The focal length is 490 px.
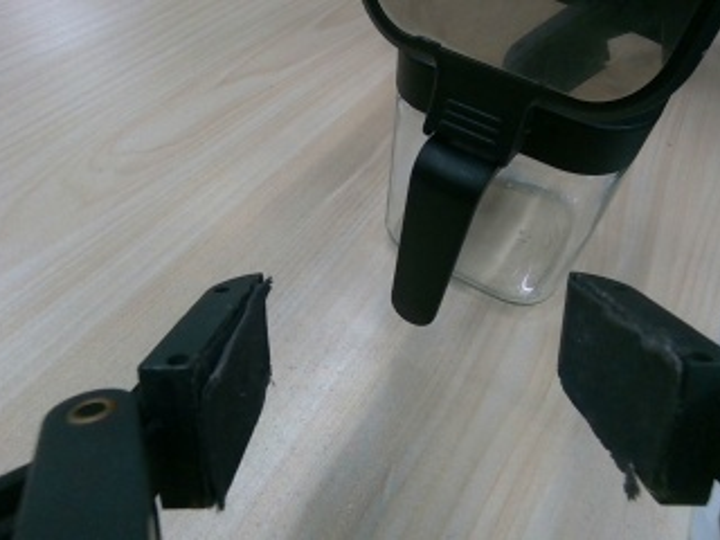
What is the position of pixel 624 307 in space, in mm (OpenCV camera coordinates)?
(45, 6, 82)

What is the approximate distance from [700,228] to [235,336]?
0.719ft

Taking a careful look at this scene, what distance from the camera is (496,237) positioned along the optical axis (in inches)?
6.25

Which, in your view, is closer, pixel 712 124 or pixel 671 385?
pixel 671 385

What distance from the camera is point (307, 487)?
14.2 centimetres

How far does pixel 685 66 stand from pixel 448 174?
0.05 m

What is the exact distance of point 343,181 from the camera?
223mm

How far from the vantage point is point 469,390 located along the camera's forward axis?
6.35 inches

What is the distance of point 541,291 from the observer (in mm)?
174

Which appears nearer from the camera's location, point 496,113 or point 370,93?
point 496,113

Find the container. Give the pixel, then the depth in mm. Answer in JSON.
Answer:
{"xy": [498, 214], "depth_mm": 152}

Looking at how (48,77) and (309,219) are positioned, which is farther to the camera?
(48,77)

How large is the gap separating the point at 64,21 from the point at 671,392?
36.7 centimetres

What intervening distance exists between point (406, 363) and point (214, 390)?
0.10 meters

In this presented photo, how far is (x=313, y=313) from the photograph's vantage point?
178 mm

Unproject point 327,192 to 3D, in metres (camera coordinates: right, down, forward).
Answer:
(-0.014, -0.034, 0.218)

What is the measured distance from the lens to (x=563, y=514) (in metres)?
0.14

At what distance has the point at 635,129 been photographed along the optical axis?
0.12m
